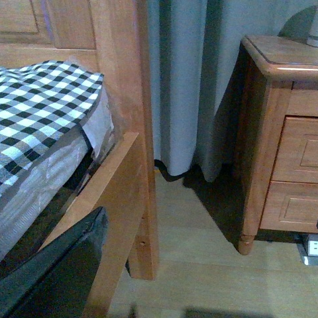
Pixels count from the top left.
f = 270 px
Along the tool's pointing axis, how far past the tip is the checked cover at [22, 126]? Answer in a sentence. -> It's 143 millimeters.
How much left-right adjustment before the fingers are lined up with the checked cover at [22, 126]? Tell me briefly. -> 157 millimeters left.
